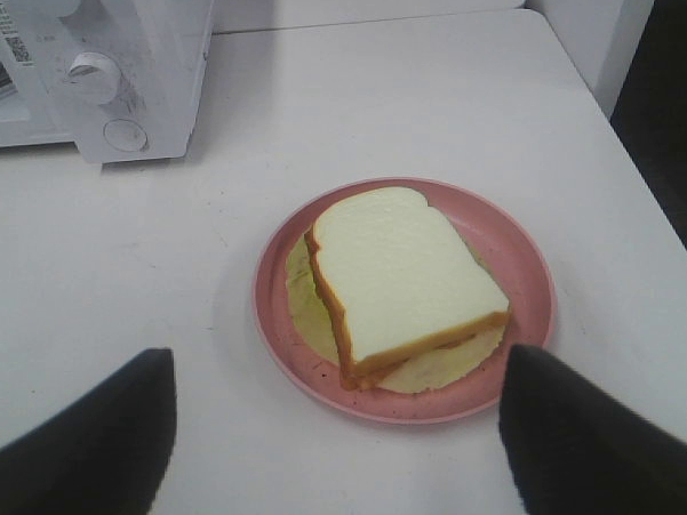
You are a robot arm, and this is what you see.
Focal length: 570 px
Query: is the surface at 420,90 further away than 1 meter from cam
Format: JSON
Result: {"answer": false}
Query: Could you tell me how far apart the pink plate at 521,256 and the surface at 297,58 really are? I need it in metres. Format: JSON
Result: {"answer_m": 0.365}
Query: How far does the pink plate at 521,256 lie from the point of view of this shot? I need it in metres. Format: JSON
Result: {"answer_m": 0.423}
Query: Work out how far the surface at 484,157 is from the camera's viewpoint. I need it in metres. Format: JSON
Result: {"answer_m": 0.522}
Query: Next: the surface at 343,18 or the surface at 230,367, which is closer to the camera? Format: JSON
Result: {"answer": "surface at 230,367"}
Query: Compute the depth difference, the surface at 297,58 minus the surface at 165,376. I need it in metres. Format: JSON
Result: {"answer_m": 0.532}
